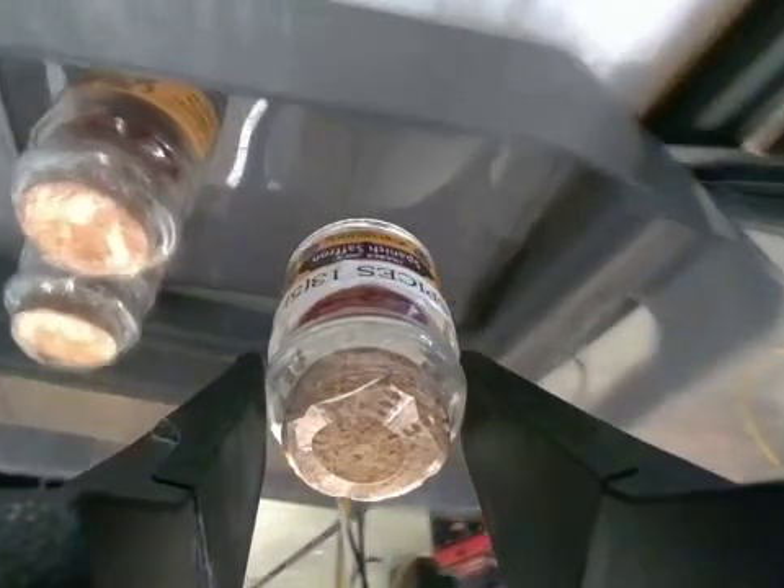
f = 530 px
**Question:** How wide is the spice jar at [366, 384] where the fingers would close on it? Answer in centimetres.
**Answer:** 3.4

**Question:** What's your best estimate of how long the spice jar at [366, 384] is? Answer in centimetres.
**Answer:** 5.9

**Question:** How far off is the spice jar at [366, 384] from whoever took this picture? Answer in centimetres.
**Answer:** 8.5

